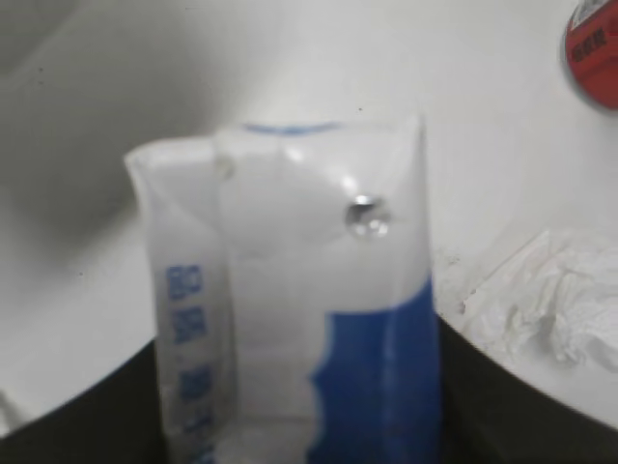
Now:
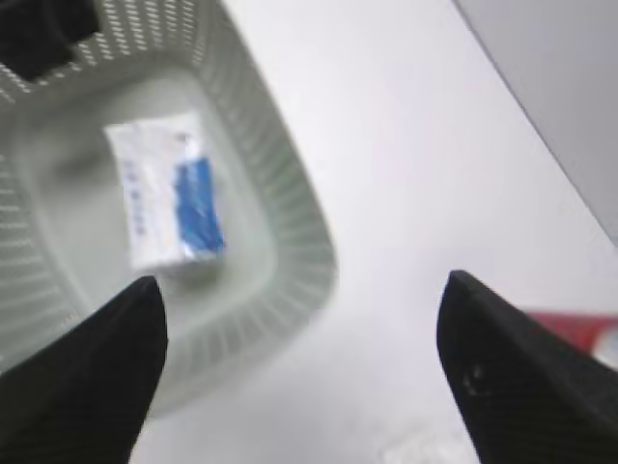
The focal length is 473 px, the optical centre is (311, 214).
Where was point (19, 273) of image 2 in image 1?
out of view
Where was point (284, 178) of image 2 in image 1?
out of view
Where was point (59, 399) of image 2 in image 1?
on the gripper
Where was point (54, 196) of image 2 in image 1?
out of view
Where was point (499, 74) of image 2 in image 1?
out of view
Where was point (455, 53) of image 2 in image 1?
out of view
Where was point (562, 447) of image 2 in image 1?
on the gripper
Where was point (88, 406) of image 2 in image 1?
on the gripper
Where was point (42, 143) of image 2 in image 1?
out of view
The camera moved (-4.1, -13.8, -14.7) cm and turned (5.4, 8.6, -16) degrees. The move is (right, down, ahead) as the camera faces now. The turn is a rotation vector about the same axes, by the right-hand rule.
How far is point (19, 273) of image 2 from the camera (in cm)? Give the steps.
In image 1: out of view, so can't triangulate
Depth ≈ 31.2 cm
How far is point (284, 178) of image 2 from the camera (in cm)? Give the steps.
In image 1: out of view, so can't triangulate
Depth ≈ 35.4 cm
